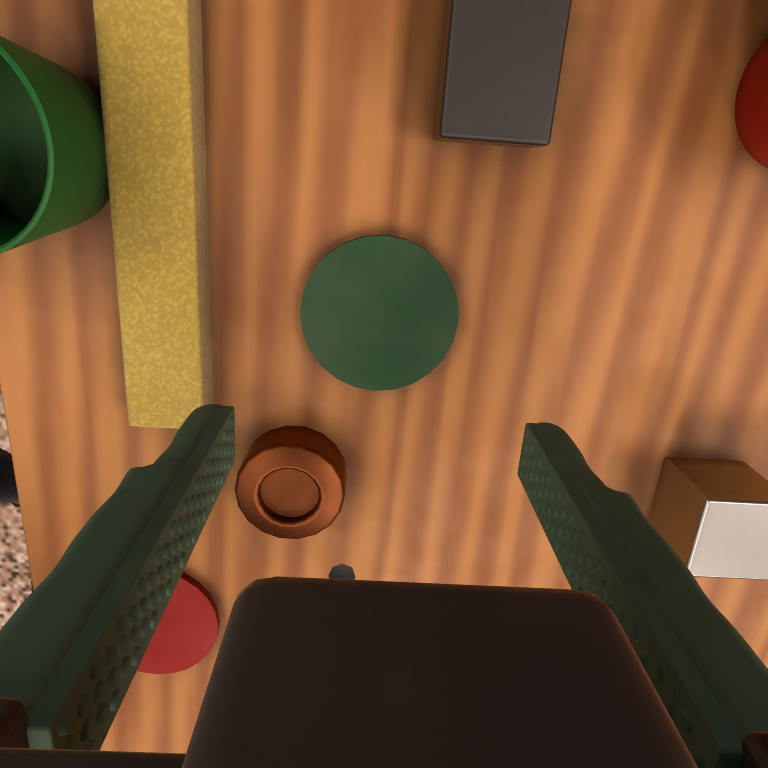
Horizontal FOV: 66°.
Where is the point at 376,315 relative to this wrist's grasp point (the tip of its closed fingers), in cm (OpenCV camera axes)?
(-0.2, -4.9, 11.4)

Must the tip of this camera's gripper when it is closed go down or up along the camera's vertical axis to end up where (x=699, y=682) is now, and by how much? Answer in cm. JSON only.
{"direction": "down", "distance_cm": 2.6}

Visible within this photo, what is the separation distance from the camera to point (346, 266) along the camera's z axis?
27.4 centimetres

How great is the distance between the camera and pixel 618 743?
0.036 m

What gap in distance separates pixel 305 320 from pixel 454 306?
2.81 inches

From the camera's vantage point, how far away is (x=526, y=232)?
277 millimetres

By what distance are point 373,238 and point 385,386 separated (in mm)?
72

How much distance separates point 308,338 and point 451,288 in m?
0.072

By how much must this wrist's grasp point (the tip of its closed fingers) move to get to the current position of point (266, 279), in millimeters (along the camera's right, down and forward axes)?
(-55, -66, 114)

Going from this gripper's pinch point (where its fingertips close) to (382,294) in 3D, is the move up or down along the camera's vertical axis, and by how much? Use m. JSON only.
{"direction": "up", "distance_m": 0.058}

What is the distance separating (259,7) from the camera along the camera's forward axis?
0.799ft

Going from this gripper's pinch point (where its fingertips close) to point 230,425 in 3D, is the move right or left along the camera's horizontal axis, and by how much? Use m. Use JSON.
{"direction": "left", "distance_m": 0.040}

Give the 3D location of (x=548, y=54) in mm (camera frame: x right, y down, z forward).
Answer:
(63, -126, 225)

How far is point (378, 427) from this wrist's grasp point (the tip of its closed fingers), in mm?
142

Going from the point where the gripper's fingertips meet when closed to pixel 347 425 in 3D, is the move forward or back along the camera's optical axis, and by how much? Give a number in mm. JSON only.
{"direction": "forward", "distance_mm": 141}

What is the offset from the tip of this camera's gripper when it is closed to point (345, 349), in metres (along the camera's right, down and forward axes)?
(-0.018, -0.033, 0.120)

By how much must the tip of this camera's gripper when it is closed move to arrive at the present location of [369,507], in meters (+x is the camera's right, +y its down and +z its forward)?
(-0.007, 0.052, 0.159)

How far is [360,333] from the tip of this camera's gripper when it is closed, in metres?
0.124

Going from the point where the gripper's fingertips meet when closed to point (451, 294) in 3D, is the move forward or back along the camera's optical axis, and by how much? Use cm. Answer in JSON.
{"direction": "forward", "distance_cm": 11.1}

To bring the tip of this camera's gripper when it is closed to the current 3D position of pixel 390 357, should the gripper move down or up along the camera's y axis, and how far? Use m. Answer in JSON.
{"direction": "up", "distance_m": 0.029}
